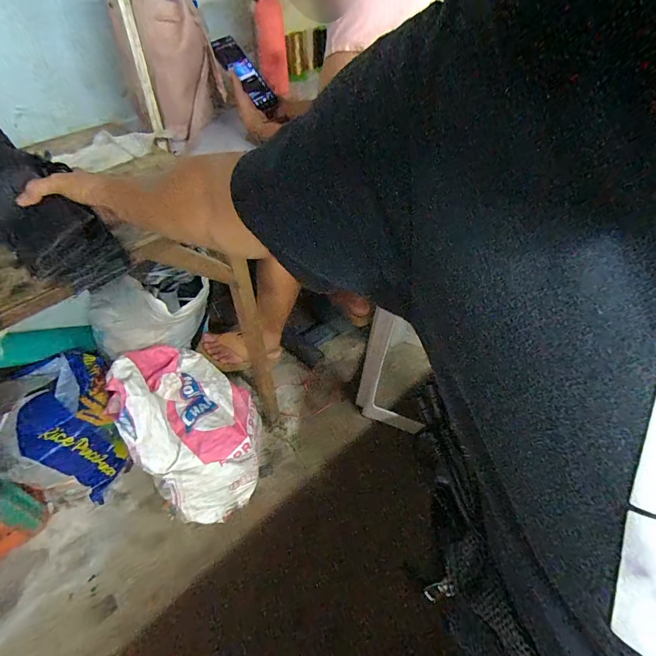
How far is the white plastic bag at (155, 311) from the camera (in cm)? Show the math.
Opposite edges: (88, 317), (205, 317)
True span ≈ 29.6 cm
Span in pixels = 205 − 88 = 117 px
Focal length ≈ 380 px
Depth = focal length × true span ÷ span in pixels = 380 × 29.6 ÷ 117 = 96.1 cm
